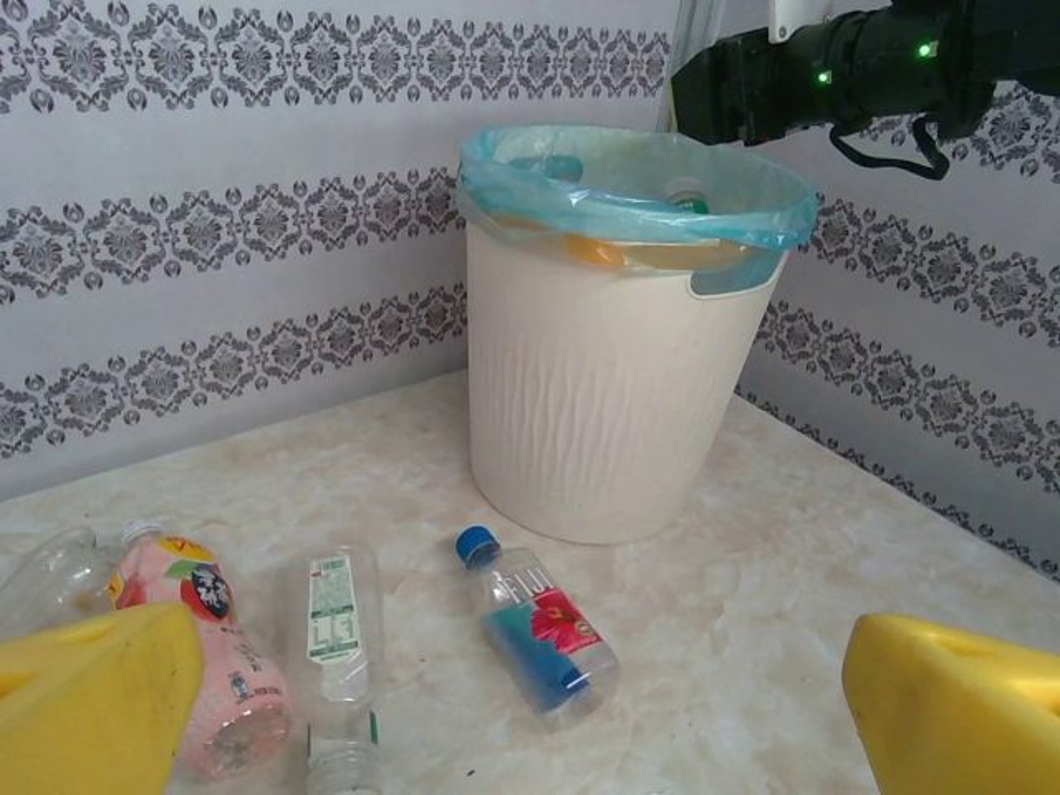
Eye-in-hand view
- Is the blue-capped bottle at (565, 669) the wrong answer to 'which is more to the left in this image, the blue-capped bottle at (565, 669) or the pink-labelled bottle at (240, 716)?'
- Yes
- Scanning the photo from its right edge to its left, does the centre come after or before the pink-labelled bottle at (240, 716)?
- Before
